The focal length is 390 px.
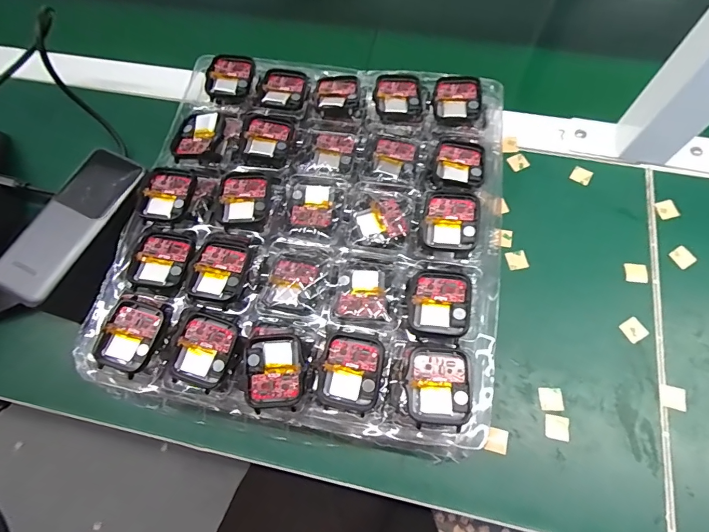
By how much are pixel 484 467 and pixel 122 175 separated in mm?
364

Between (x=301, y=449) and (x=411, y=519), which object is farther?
(x=411, y=519)

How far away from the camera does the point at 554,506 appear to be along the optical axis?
0.258 meters

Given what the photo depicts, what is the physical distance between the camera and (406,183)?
0.968 feet

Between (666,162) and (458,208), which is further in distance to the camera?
(666,162)

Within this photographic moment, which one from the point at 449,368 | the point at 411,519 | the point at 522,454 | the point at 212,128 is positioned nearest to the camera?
the point at 449,368

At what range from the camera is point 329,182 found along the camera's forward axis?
0.991 ft

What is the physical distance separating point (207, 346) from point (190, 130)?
0.574 ft

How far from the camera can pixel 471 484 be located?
0.875 feet

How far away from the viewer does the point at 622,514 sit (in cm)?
25.3

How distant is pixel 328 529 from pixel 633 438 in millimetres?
250

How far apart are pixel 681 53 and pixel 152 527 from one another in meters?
1.150

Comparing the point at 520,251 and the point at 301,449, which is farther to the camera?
the point at 520,251

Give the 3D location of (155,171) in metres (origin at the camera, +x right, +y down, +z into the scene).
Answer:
(-0.148, -0.070, 0.294)

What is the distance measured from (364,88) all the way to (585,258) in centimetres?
23.0

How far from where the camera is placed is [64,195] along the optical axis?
0.304 meters

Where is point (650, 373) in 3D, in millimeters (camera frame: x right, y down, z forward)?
(213, 78, 284)

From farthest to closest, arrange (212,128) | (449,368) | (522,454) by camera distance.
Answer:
(212,128) → (522,454) → (449,368)

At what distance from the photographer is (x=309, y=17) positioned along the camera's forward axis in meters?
1.142

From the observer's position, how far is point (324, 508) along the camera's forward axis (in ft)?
1.131

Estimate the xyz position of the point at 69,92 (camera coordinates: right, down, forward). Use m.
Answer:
(-0.238, -0.145, 0.330)

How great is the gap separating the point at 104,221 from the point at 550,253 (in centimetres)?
35.1

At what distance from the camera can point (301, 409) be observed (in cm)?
24.0
